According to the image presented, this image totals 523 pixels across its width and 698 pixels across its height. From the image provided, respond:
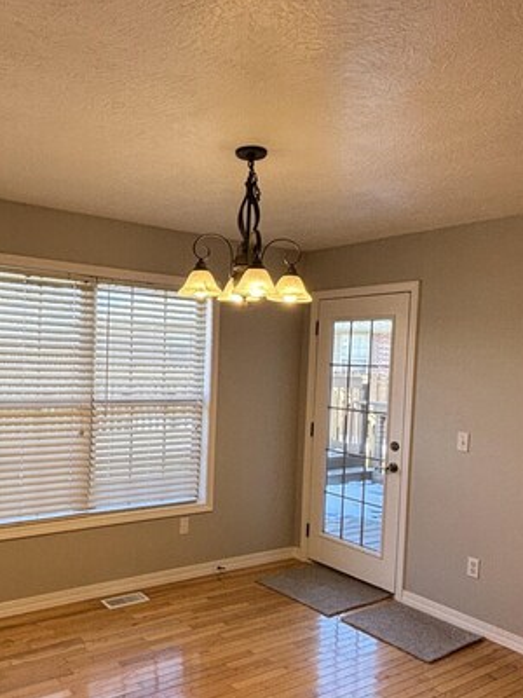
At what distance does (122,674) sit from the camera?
2942 mm

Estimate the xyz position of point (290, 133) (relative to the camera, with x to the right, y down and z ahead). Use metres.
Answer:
(0.10, -0.85, 2.55)

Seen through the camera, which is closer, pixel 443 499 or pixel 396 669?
pixel 396 669

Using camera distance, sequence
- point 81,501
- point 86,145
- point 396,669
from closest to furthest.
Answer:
point 86,145 < point 396,669 < point 81,501

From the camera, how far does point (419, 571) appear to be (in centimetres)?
410

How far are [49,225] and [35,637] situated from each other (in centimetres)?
244

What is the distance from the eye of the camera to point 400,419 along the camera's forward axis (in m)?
4.33

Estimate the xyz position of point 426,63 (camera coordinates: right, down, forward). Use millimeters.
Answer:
(484, -855, 1998)

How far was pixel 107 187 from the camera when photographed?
331cm

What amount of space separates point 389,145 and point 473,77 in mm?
618

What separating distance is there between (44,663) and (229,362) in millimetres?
2414

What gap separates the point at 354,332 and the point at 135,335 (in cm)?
165

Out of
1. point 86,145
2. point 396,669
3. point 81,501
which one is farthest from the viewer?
point 81,501

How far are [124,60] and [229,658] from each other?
289cm

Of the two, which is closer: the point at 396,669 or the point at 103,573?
the point at 396,669

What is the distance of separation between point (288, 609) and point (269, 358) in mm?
1875

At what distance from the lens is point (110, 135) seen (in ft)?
8.40

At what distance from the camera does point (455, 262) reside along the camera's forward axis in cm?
408

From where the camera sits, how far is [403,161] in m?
2.90

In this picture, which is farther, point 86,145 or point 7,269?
point 7,269

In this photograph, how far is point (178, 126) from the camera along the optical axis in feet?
8.11

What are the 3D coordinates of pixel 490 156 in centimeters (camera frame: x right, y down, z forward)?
(96, -81, 283)

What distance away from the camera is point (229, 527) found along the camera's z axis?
4621mm
